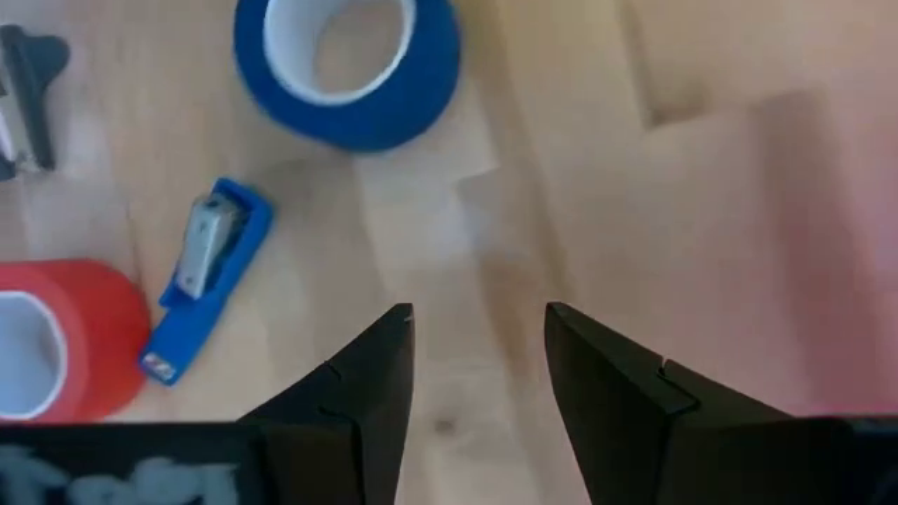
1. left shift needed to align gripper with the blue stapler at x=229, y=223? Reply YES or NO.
YES
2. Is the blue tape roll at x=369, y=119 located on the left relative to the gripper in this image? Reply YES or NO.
YES
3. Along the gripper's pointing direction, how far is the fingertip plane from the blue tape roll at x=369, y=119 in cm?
2.6 centimeters
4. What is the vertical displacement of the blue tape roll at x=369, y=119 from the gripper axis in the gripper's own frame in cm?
up 4.6 centimeters
